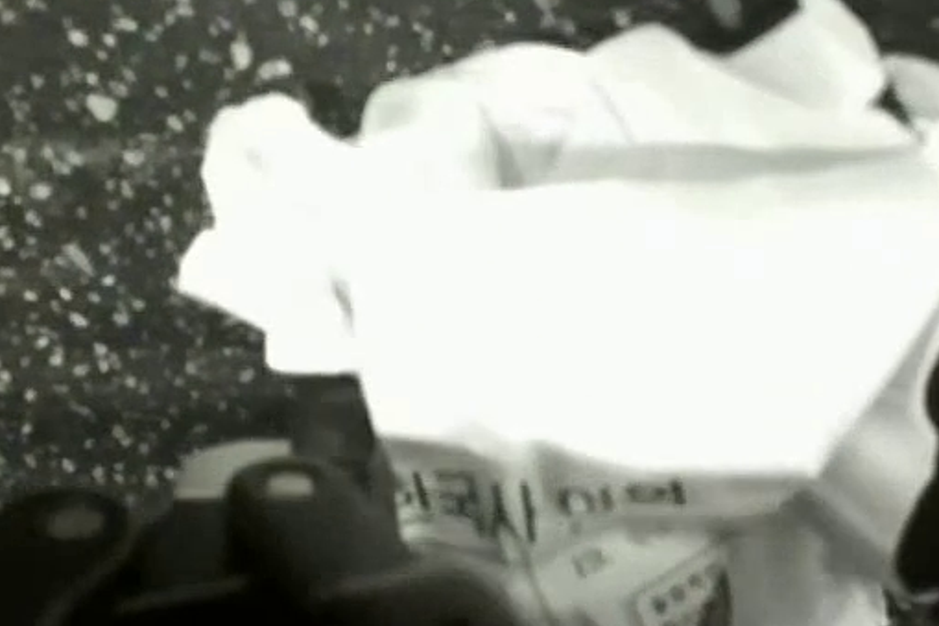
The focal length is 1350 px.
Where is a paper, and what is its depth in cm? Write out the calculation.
Pixel: (624, 257)
Edges: (205, 182), (923, 399)
Apparent size = √((923 - 205)² + (399 - 182)²) = 750 px
Actual size ≈ 8.1 cm
Distance = focal length × actual size / apparent size = 1350 × 8.1 / 750 = 14.6 cm
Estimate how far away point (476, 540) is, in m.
0.14
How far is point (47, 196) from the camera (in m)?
0.17
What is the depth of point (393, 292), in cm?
14.0
